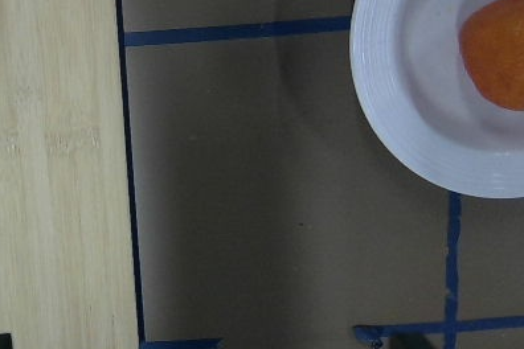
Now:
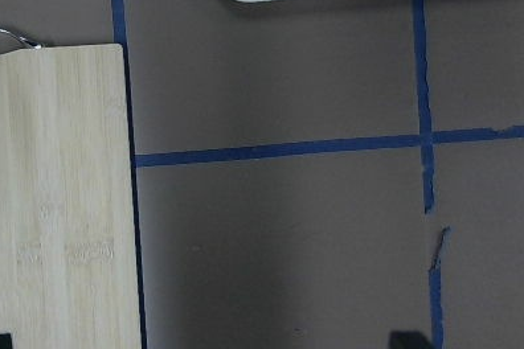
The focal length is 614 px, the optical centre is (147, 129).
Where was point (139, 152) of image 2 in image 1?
[128, 28]
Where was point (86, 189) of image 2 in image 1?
[68, 71]
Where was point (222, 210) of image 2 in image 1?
[223, 96]
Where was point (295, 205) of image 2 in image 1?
[305, 90]
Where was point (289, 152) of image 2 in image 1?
[301, 29]
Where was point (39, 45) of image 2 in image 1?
out of view
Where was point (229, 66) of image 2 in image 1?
out of view
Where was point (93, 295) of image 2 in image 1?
[77, 188]
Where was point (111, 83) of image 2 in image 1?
out of view
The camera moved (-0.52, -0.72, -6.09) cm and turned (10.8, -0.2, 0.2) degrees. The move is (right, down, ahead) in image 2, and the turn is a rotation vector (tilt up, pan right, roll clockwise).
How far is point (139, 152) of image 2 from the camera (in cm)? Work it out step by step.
Match in image 1: (128, 28)
Lens distortion: small
Corrected for the turn = (128, 28) rotated by (-10.8, 0.2, -0.2) degrees = (130, 145)
Disparity in x = 130 − 139 = -9 px, too small to triangulate
Depth ≈ 49.7 cm
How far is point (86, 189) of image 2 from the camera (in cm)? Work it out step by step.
Match in image 1: (68, 71)
Lens distortion: small
Corrected for the turn = (68, 71) rotated by (-10.8, 0.2, -0.2) degrees = (70, 187)
Disparity in x = 70 − 86 = -16 px
Pixels from centre = 70 − 147 = -77 px
Depth = (focal length × move right − pixels from centre × move ahead) ÷ disparity = (614 × (-0.52) − (-77) × (-6.09)) ÷ (-16) = (-319.28 − 468.93) ÷ (-16) = -788.21 ÷ (-16) = 49.3 cm
